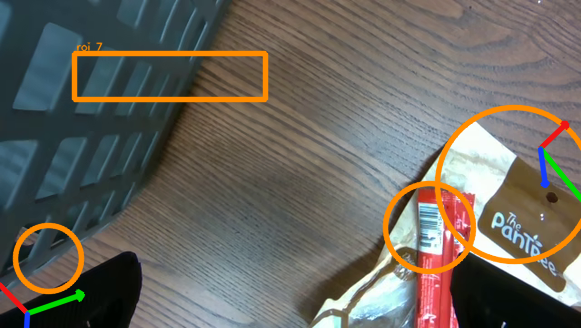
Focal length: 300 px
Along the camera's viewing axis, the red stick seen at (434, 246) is 19.5 cm out.
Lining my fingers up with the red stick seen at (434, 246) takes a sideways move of 9.5 cm right.
